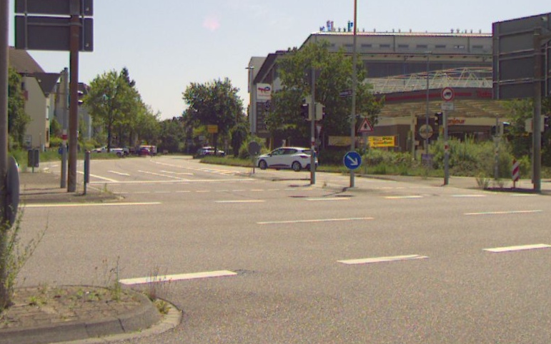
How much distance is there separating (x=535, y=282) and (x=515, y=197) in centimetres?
1298

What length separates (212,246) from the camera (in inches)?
374

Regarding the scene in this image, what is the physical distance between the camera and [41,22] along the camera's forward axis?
18.7 metres

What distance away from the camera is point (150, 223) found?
1166cm

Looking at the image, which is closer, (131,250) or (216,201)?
(131,250)

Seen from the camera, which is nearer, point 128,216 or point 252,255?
point 252,255

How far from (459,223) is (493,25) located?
61.4 feet

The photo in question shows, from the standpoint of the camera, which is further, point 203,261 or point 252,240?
point 252,240

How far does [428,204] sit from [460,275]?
9062mm

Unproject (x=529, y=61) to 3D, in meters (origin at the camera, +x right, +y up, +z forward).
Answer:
(9.66, 4.17, 28.70)

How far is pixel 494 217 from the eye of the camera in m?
15.1

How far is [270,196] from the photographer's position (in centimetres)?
1783

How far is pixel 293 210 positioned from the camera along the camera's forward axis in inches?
570

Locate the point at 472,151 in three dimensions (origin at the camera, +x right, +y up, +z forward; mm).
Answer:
(12392, 1298, 47194)

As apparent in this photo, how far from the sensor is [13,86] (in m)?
70.7

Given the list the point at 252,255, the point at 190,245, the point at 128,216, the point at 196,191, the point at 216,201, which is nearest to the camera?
the point at 252,255

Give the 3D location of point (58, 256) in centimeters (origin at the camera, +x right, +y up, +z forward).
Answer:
(-259, -97, 818)

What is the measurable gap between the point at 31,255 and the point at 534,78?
81.0 feet

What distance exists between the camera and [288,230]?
37.7 ft

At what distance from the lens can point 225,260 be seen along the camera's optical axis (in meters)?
8.29

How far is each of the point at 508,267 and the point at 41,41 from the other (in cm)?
1418

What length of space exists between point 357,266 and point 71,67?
41.8ft

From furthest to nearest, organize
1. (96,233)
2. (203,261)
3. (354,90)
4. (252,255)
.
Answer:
(354,90) → (96,233) → (252,255) → (203,261)
